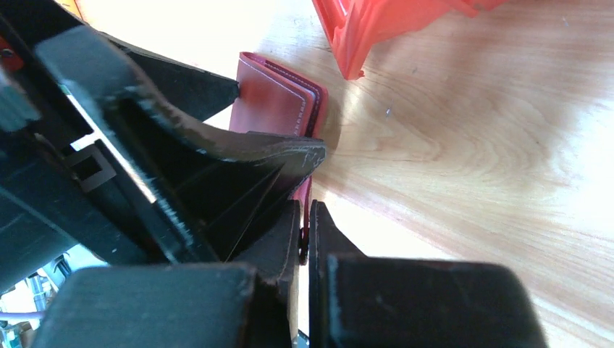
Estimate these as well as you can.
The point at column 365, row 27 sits 8.4 cm from the camera.
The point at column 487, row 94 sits 12.4 cm from the camera.
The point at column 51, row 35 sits 11.4 cm from the camera.
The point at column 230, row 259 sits 11.2 cm from the camera.
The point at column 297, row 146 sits 13.0 cm from the camera.
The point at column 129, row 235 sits 9.8 cm from the camera.
